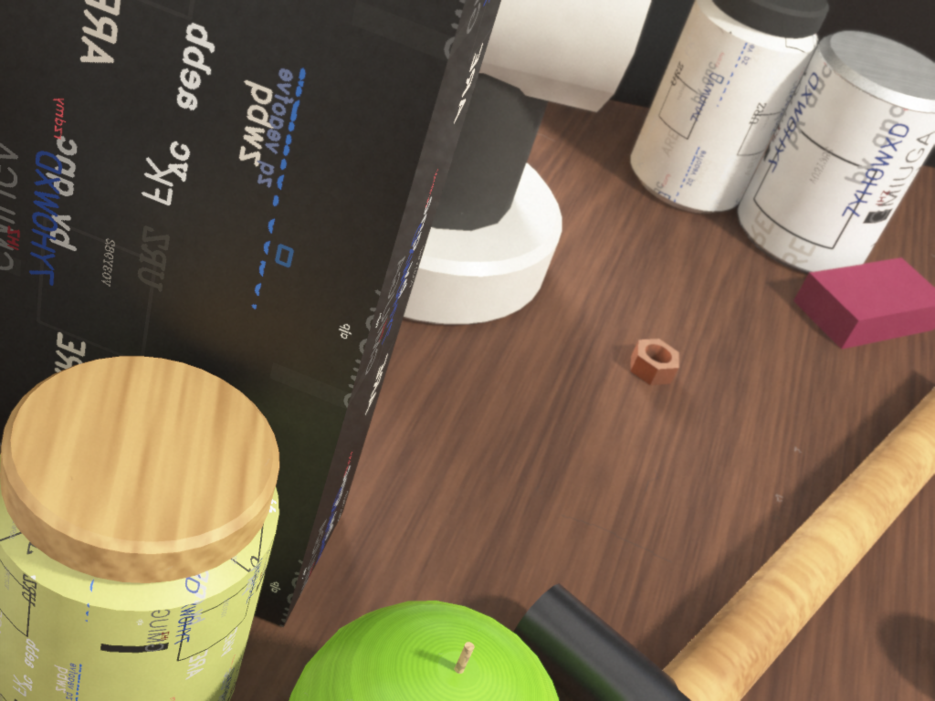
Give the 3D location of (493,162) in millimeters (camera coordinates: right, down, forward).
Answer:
(11, -79, 521)

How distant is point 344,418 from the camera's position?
0.344 meters

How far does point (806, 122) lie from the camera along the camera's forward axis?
2.047 ft

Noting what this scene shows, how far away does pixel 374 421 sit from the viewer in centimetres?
48.8

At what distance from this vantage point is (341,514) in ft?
1.452

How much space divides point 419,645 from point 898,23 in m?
0.561

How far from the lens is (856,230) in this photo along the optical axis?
2.104 feet

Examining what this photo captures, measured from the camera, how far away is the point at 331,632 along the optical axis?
0.408 meters

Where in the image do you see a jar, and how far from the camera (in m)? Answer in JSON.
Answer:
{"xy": [131, 533], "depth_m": 0.291}

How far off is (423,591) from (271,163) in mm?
185

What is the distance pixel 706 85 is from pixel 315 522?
1.177ft

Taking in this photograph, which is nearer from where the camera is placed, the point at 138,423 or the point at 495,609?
the point at 138,423

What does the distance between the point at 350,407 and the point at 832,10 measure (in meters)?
0.502

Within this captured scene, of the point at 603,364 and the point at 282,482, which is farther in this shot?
the point at 603,364

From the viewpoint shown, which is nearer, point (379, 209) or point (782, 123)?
point (379, 209)

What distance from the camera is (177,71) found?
294 mm

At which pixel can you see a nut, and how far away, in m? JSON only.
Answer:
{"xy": [655, 361], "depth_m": 0.550}

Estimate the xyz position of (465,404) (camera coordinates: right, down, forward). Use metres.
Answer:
(-0.001, 0.022, 0.510)

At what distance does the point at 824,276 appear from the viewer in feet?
2.061
